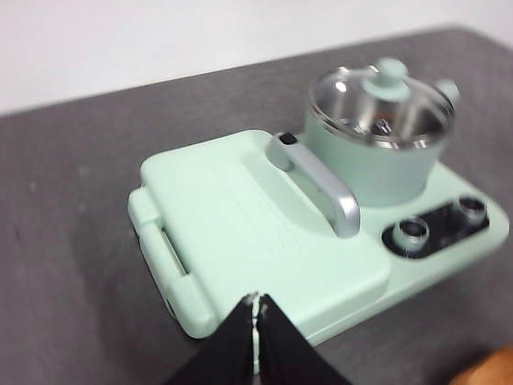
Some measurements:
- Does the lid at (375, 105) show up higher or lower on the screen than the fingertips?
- Higher.
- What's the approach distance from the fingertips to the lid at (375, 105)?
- 13.9 in.
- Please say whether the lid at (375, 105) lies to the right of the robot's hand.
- Yes.
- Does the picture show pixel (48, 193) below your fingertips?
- No.
